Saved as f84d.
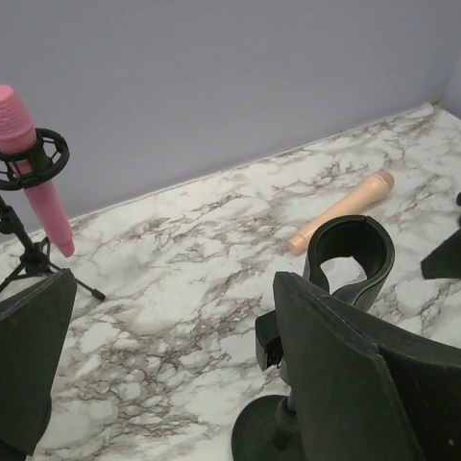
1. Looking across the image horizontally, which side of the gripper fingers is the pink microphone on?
left
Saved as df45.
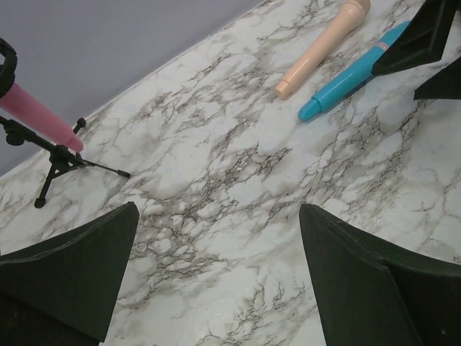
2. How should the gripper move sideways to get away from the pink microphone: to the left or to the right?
right
